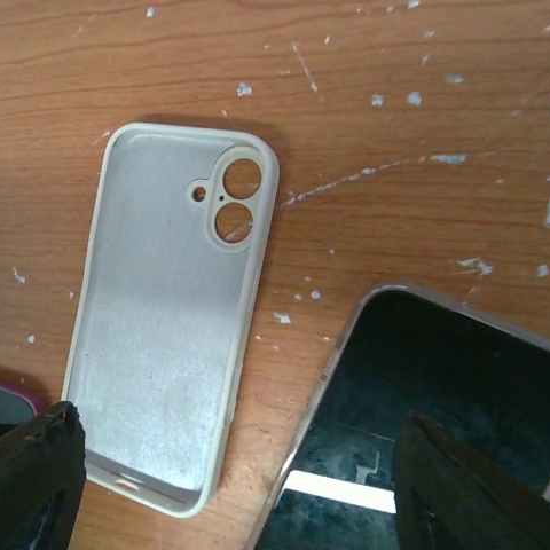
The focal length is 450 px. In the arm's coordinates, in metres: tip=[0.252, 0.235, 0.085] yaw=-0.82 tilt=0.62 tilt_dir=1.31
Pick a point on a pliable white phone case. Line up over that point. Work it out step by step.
Pliable white phone case: pixel (151, 378)
Spot straight below the gripper: (316, 365)
Error right in the image ~ -0.070 m
Error up in the image ~ -0.010 m
Image right, in the arm's axes = (cos(yaw), sin(yaw)) = (cos(-0.82), sin(-0.82)) = (0.682, -0.731)
Image up, in the arm's axes = (-sin(yaw), cos(yaw)) = (0.731, 0.682)
Move = error right * image right + error up * image up = -0.070 * (0.682, -0.731) + (-0.010) * (0.731, 0.682) = (-0.055, 0.044) m
Goal = tip + move = (0.252, 0.235) + (-0.055, 0.044) = (0.197, 0.279) m
Length of the move = sqrt((-0.055)**2 + 0.044**2) = 0.070 m
Already lined up (within 0.02 m)? 0.070 >= 0.02, so no
